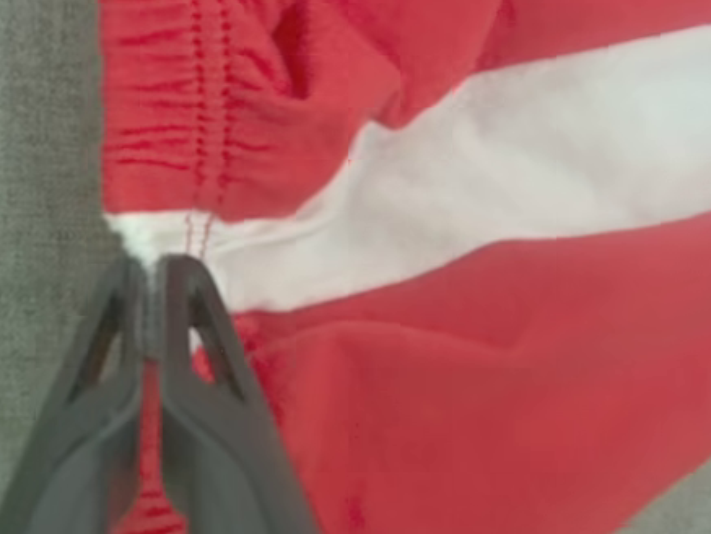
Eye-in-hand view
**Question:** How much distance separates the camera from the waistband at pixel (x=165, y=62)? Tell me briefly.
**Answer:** Maybe 10.9 cm.

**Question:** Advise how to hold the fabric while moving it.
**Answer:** Pinch the gathered edge firmly.

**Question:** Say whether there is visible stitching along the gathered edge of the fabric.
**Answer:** Yes, there is.

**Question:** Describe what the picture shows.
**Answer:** A dark gray two-fingered gripper pinches the gathered edge of a red garment with a white stripe, lying on a gray woven surface.

